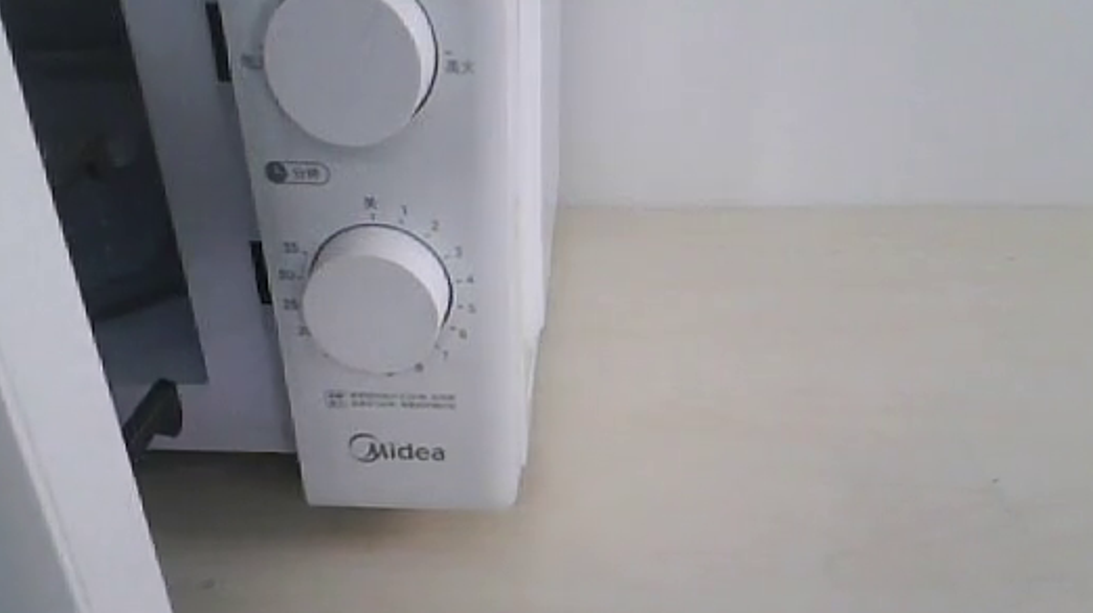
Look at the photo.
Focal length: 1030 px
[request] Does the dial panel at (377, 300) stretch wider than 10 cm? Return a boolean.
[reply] false
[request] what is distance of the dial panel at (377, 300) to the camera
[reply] Its depth is about 32.3 cm.
